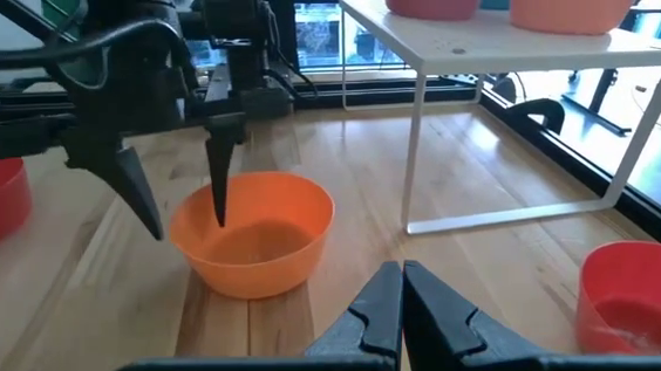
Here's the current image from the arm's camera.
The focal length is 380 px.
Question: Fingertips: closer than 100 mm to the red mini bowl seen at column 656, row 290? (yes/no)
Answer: no

